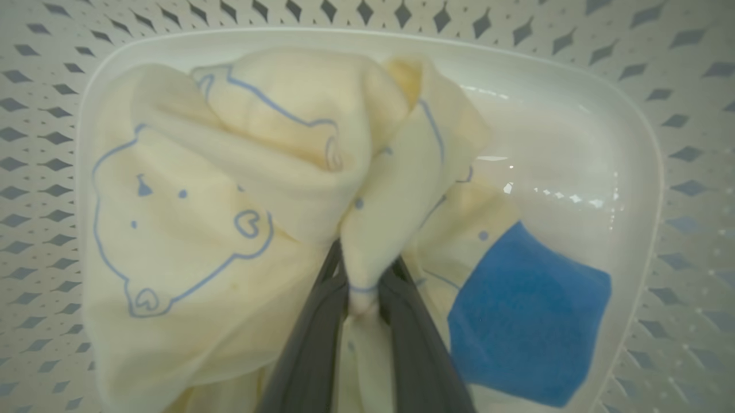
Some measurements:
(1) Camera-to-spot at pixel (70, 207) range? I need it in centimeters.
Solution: 16.7cm
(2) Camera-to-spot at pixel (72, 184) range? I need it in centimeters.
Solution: 16.7cm
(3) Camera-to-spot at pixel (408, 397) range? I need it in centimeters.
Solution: 6.4cm
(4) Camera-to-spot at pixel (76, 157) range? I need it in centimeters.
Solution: 16.6cm
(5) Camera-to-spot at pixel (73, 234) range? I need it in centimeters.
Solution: 17.0cm
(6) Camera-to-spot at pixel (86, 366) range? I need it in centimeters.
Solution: 15.6cm
